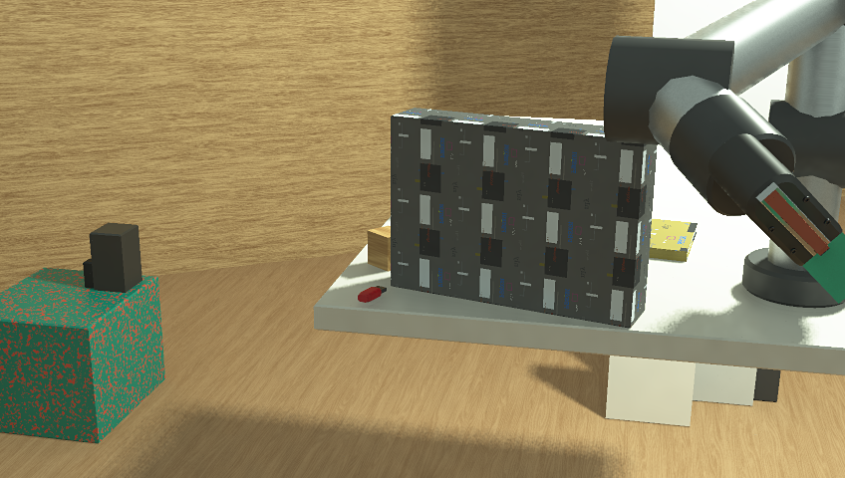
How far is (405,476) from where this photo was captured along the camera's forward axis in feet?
8.199

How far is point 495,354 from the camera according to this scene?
3197mm

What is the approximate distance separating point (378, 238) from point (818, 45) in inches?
20.96

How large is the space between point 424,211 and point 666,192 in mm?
595

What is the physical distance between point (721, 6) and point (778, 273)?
1.592 meters

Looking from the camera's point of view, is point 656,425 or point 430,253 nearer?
point 430,253

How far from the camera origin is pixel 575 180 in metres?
1.073

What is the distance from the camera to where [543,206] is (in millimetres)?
1096

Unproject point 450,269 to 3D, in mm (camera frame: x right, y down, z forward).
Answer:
(31, 34, 1165)

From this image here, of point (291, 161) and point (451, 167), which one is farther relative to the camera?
point (291, 161)

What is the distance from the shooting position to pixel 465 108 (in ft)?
13.586

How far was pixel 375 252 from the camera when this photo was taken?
126.8 centimetres

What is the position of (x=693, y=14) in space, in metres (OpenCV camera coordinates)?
(0.668, -0.555, 2.605)

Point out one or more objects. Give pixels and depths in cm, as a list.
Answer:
- USB stick [371,294]: 115.5 cm
- cube [830,268]: 69.9 cm

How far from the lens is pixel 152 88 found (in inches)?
144.26

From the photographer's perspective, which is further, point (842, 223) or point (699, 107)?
point (842, 223)

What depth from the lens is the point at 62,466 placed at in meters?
2.530

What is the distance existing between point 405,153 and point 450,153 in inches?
2.17
